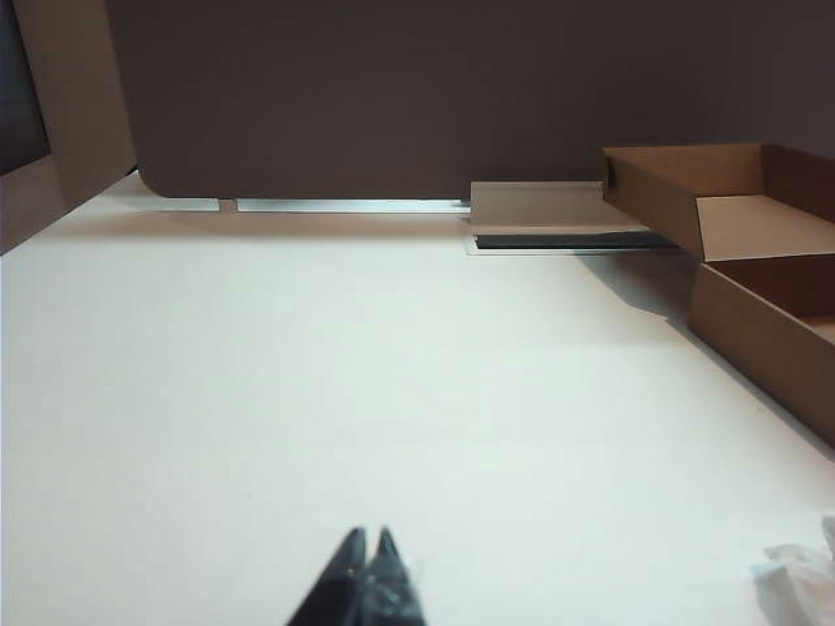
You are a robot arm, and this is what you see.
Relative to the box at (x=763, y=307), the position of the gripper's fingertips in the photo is lower.
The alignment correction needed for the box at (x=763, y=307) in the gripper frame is 24.2 cm right and 11.9 cm down.
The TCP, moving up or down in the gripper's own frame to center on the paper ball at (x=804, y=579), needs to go 14.8 cm down.
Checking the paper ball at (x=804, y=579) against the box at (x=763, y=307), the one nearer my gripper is the paper ball.
